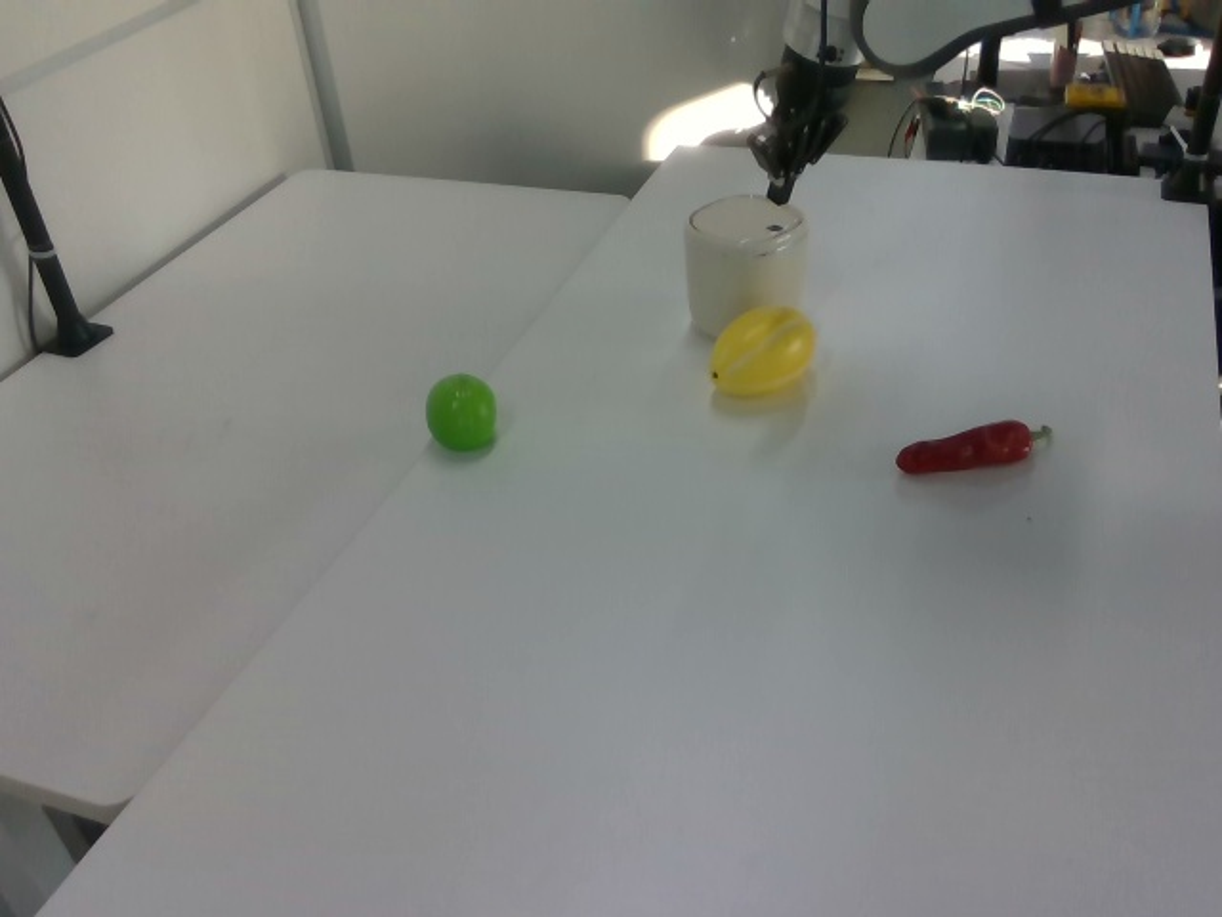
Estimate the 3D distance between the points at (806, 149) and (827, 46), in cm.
14.0
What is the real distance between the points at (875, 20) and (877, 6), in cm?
1.0
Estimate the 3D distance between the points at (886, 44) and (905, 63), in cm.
2.3
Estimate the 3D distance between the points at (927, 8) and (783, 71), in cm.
22.2
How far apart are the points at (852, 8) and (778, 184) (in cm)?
26.8
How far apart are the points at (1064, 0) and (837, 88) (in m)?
0.263
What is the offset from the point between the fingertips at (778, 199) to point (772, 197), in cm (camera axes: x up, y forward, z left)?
-0.1, -1.3, 0.8
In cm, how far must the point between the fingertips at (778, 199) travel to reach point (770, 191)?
1.9
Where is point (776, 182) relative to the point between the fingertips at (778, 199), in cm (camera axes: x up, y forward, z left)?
1.3, -2.6, 0.6
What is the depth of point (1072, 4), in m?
0.894
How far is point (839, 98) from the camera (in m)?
1.134
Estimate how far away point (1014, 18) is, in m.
0.915
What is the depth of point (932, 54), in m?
0.953
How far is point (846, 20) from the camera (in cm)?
106.2
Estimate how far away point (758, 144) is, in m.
1.164
